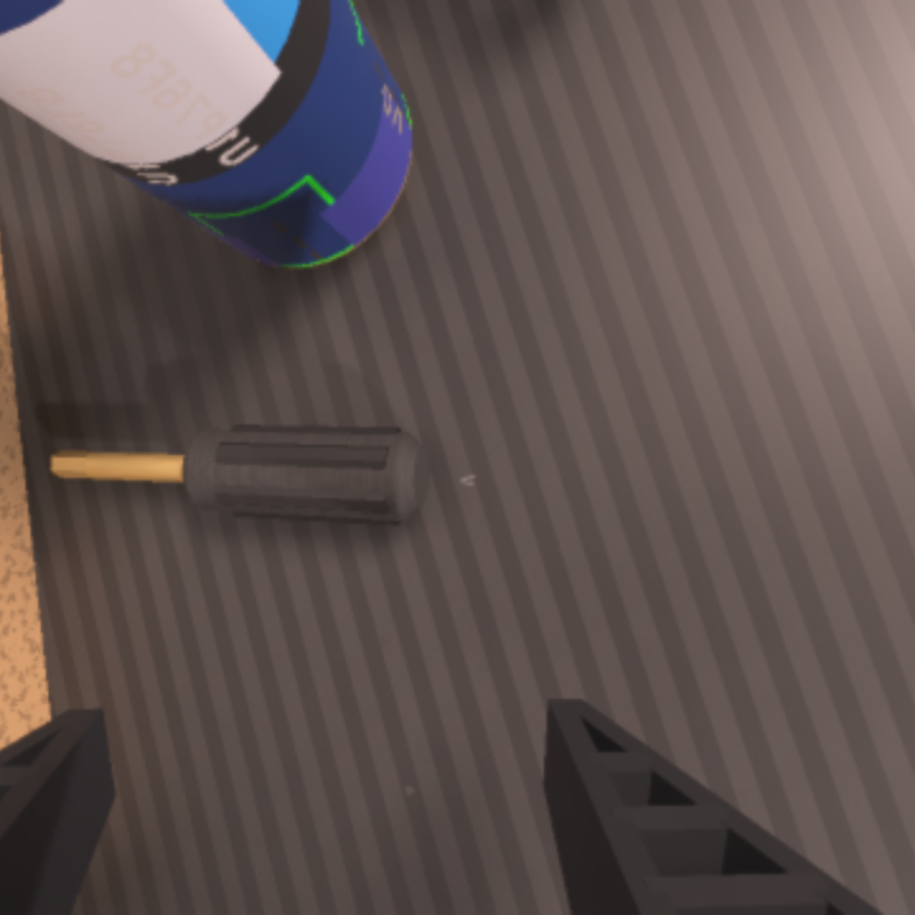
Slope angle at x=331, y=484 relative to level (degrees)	6°
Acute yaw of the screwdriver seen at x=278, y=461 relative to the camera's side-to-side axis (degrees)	2°
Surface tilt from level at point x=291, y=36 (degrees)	90°
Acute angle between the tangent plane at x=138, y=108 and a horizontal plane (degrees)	90°
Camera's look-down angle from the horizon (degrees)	77°
